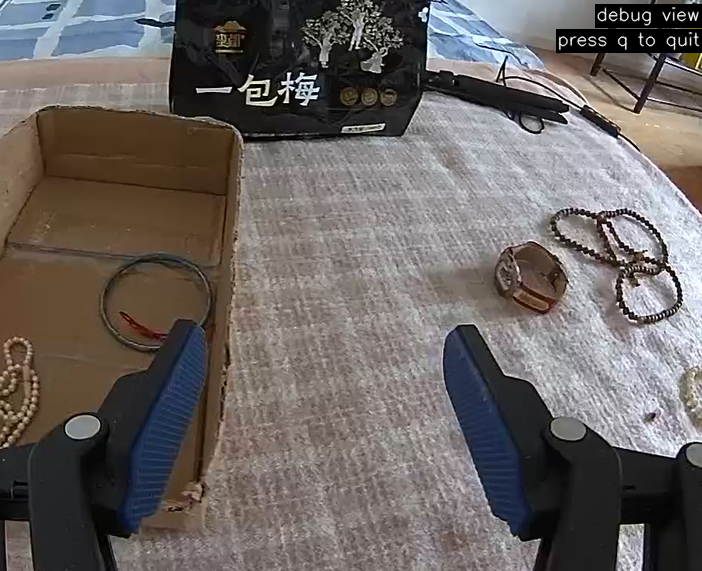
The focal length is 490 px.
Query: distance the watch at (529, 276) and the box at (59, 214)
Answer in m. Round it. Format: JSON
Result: {"result_m": 0.36}
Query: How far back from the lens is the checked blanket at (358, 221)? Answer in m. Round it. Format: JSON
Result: {"result_m": 0.37}
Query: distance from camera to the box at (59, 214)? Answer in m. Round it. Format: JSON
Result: {"result_m": 0.30}
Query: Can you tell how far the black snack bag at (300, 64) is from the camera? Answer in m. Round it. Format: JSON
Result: {"result_m": 0.39}
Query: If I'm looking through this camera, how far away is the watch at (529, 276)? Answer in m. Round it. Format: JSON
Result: {"result_m": 0.37}
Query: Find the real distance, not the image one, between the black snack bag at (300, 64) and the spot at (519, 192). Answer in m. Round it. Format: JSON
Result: {"result_m": 0.24}
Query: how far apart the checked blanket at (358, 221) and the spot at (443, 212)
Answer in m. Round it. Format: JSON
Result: {"result_m": 0.08}
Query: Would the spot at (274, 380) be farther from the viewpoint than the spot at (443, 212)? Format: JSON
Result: {"result": false}
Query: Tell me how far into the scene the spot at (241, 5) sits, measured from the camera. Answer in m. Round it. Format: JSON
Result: {"result_m": 0.33}
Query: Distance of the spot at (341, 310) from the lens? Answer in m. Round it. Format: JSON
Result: {"result_m": 0.31}
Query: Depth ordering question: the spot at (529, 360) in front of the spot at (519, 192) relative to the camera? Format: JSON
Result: {"result": true}
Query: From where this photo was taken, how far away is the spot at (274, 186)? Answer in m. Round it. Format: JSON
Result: {"result_m": 0.38}
